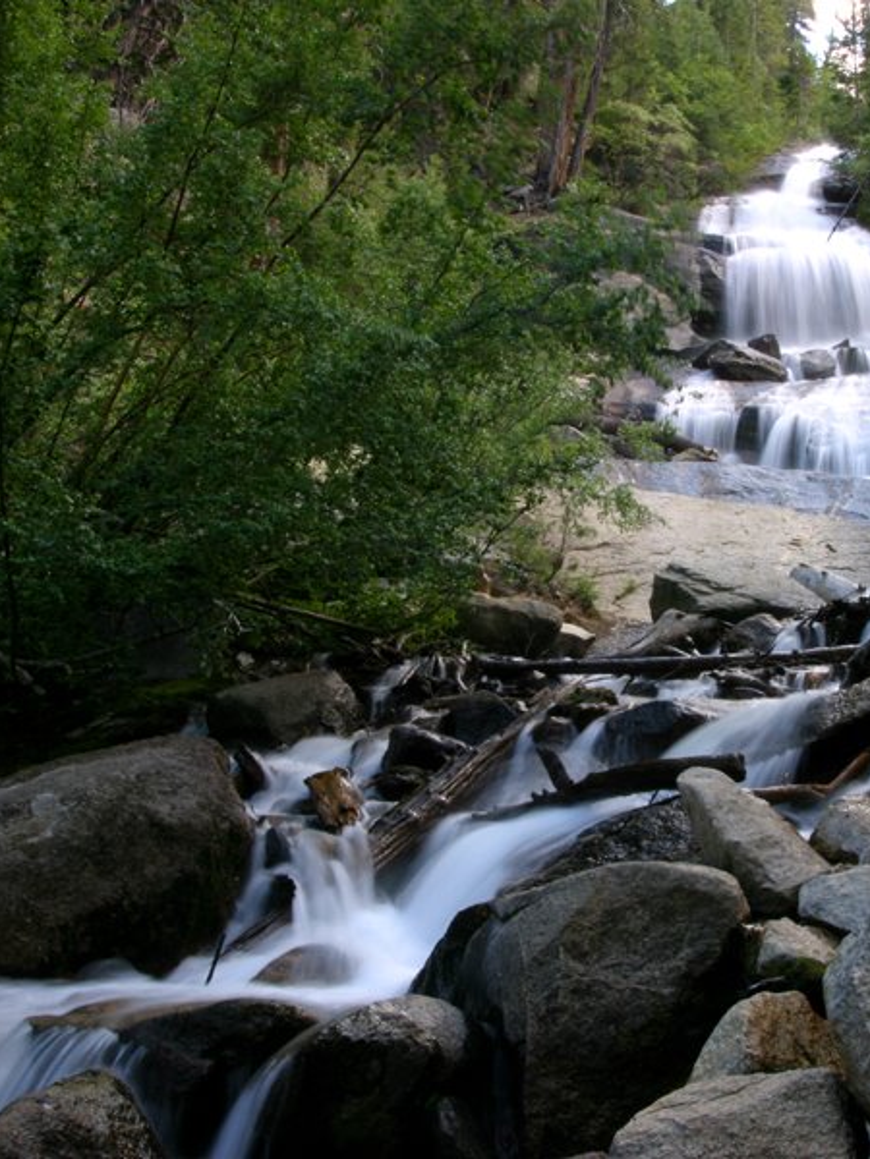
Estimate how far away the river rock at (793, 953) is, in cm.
409.0
